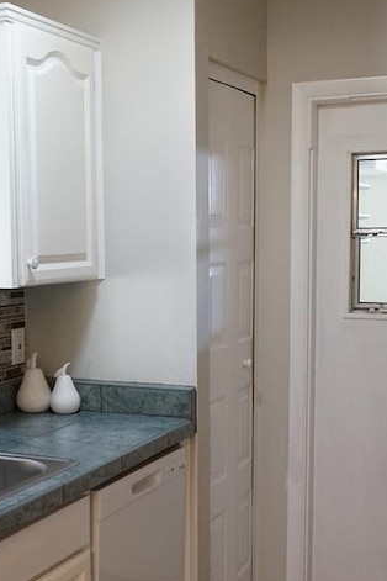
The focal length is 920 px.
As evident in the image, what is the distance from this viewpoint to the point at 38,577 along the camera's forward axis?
6.96ft

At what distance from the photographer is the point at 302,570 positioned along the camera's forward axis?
3556 mm

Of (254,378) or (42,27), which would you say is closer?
(42,27)

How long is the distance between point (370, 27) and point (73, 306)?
146 centimetres

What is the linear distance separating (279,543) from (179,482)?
888 mm

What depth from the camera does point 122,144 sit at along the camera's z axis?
9.81 feet

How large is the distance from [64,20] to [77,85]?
313 millimetres

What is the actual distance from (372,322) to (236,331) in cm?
52

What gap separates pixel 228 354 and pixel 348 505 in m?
0.79

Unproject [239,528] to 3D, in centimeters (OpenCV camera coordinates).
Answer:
(17, 89, 345)

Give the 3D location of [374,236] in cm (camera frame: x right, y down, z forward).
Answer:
(66, -20, 349)

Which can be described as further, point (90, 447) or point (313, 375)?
point (313, 375)

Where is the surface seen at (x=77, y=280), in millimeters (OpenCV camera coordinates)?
(-364, -30, 2868)

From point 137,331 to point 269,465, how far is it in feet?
3.05

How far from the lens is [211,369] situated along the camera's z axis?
3.15m

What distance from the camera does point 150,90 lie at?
2.94 m

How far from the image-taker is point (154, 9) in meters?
2.93

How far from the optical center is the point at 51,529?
2.15m

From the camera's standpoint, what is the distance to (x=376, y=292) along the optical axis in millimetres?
3499

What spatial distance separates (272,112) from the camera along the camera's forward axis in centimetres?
352
